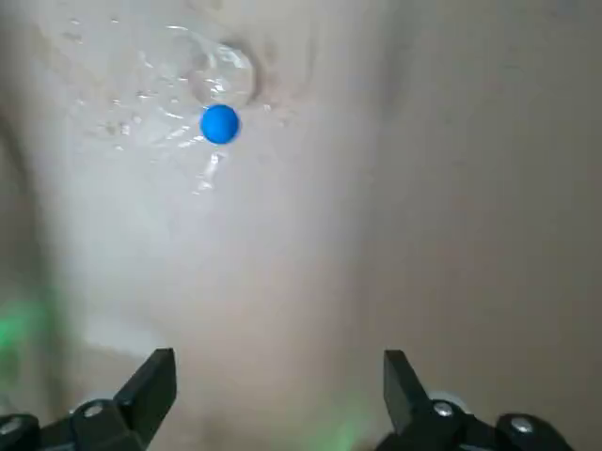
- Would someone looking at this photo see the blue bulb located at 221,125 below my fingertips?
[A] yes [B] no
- [B]
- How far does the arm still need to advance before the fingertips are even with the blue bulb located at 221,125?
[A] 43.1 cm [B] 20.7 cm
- [B]
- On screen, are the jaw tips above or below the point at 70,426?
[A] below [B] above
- [B]
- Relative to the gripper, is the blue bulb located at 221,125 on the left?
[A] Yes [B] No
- [A]
